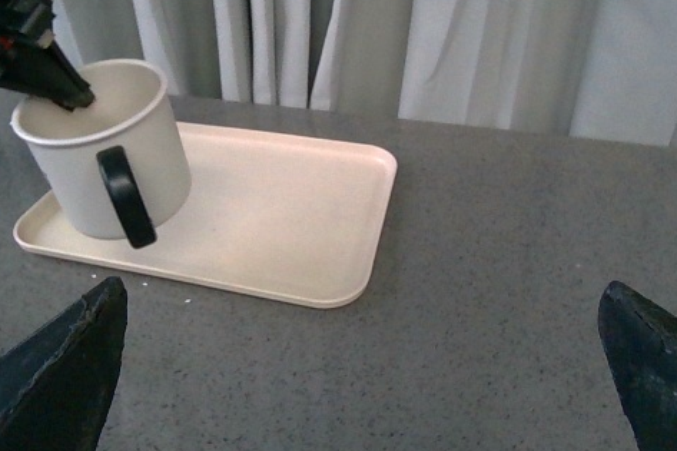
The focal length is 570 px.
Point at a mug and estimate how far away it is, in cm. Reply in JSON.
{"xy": [110, 158], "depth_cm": 34.7}
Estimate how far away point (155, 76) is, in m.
0.41
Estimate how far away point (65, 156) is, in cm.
34.9
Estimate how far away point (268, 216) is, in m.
0.51
